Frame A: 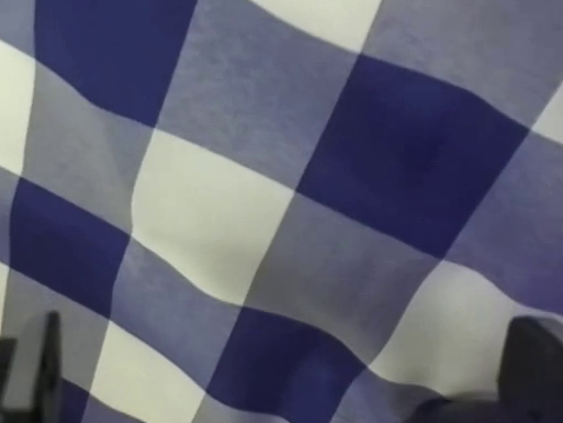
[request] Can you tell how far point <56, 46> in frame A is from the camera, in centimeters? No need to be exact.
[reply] 22
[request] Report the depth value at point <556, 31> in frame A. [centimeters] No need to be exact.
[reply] 18
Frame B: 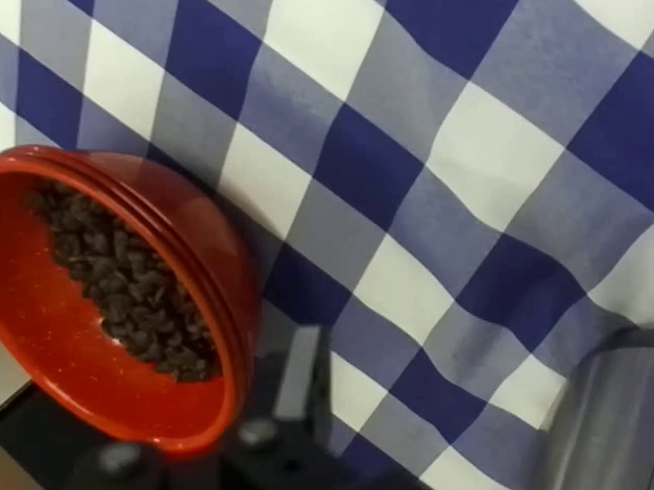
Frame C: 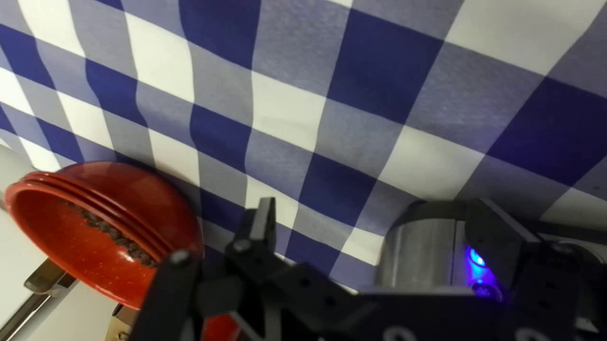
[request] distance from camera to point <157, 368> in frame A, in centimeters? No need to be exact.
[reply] 28
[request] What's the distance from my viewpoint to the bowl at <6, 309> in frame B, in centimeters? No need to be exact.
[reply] 41
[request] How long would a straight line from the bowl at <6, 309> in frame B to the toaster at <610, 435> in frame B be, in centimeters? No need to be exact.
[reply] 31
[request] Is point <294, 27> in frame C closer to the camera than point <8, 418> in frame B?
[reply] Yes
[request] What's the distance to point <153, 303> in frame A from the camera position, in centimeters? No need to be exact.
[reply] 26
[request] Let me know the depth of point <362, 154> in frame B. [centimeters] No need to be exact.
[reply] 32
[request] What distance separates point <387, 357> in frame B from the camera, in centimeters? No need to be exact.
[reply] 37
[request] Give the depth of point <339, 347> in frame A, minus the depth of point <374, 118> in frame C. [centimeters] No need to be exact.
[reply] 7
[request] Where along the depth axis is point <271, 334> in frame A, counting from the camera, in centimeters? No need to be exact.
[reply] 25
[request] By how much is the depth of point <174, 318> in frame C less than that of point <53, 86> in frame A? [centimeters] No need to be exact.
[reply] 14
